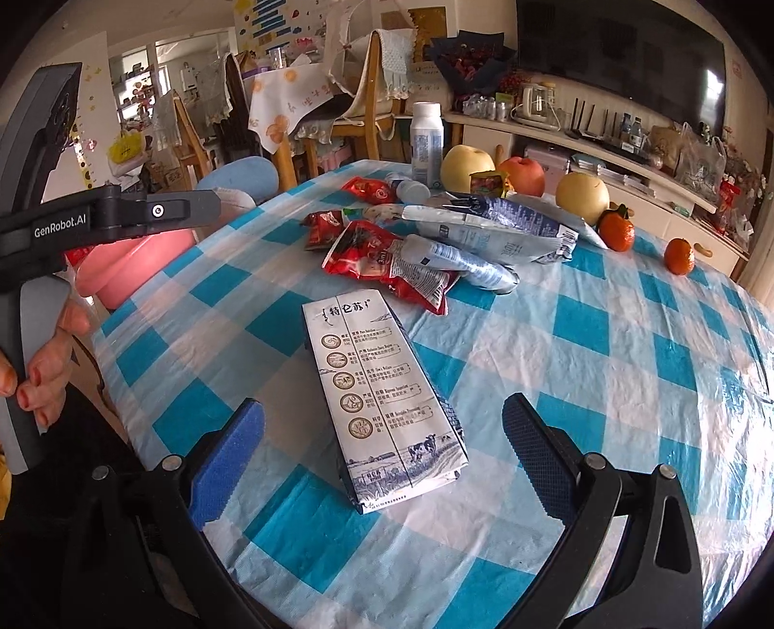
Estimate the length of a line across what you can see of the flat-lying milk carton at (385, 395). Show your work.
Real size ≈ 5.5 cm
Endpoints: (328, 410), (431, 384)
Size in the image = √((431 − 328)² + (410 − 384)²) = 106 px
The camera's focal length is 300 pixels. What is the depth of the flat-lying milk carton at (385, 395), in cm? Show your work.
Distance from the camera = focal length × real size / size in the image = 300 × 5.5 / 106 = 15.6 cm
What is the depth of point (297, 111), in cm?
115.2
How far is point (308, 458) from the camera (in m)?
0.154
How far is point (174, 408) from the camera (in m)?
0.175
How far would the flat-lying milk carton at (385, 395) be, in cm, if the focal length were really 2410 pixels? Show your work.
Distance from the camera = focal length × real size / size in the image = 2410 × 5.5 / 106 = 125.0 cm
